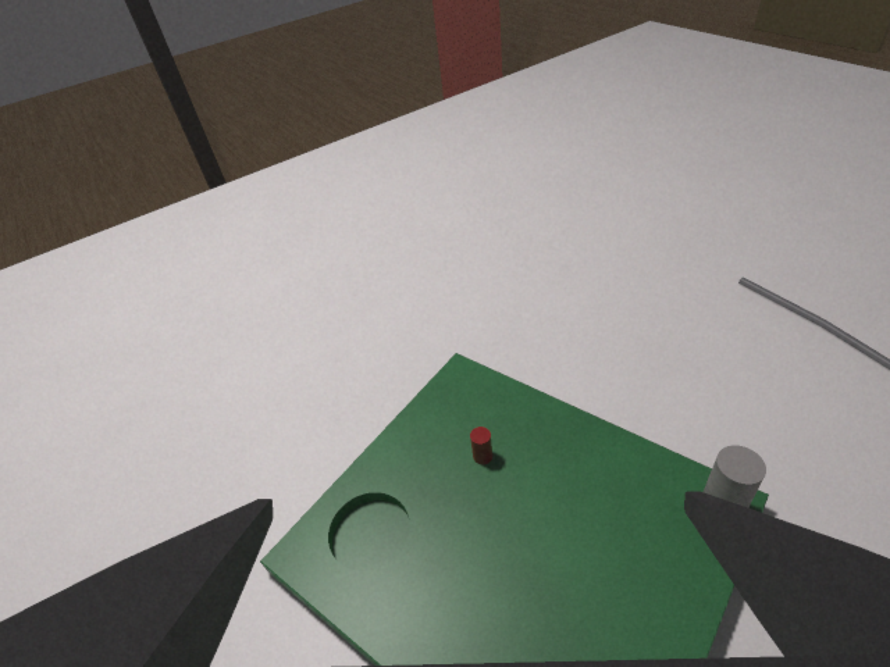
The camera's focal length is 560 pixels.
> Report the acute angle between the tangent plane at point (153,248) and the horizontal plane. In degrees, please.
0
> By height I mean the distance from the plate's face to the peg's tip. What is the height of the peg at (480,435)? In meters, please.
0.017
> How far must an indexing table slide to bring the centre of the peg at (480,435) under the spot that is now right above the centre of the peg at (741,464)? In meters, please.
0.107
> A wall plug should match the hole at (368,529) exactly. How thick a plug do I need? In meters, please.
0.038
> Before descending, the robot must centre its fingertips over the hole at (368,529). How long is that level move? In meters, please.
0.081
